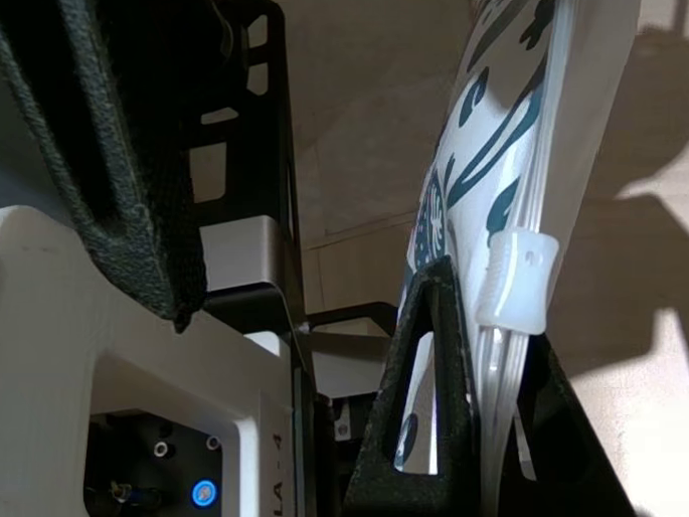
- Depth-wise, pixel column 148, row 420 or pixel column 11, row 497: which comes first?
- Pixel column 11, row 497.
- Give me the depth of pixel column 224, row 240.
- 46.2 centimetres.
- More than 300 centimetres between the camera and pixel column 393, row 9?
- No.
- Measured from the camera, is pixel column 339, row 114 farther than pixel column 664, row 453?
- Yes.
- How far is pixel column 228, row 211 from where the picture was taken?
- 48.0 centimetres.
